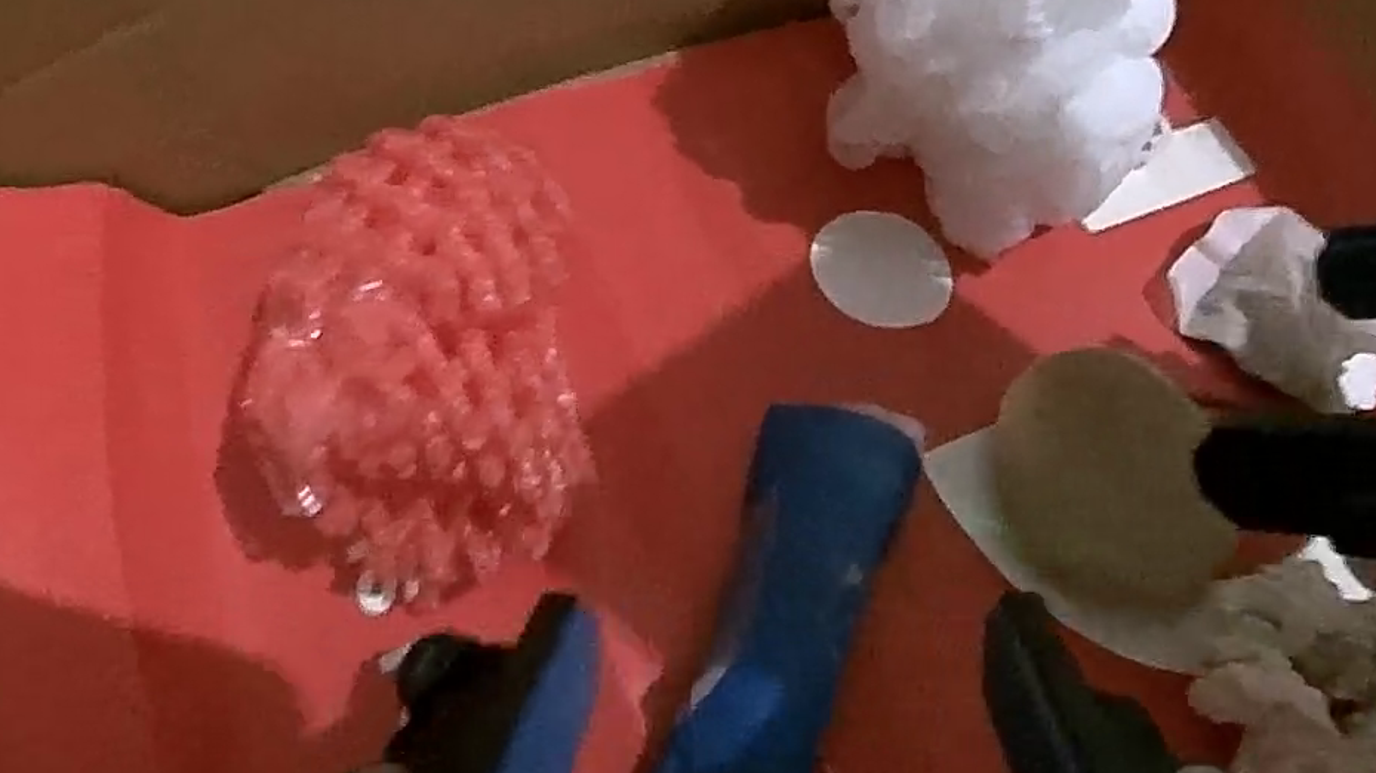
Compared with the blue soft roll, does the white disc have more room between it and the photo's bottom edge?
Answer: yes
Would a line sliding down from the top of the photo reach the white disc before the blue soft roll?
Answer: yes
